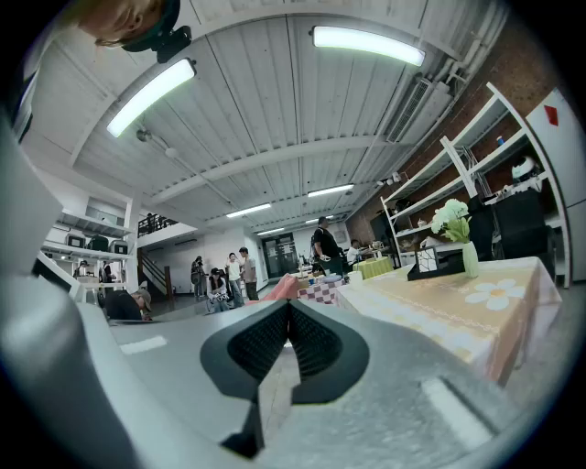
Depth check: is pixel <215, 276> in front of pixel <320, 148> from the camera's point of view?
no
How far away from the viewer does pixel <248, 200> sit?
about 3.70 m
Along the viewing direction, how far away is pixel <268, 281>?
about 5.03 m
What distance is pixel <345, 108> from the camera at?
about 1.53 m
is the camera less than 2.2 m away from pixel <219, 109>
yes
